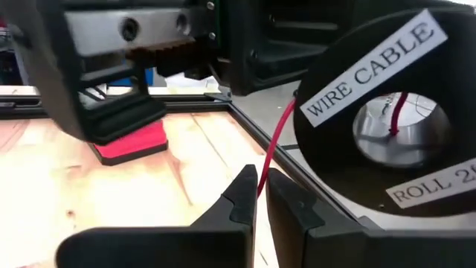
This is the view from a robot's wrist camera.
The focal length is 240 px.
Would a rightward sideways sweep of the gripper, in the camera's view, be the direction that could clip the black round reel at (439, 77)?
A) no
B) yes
B
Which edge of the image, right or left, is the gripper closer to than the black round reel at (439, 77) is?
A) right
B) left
B
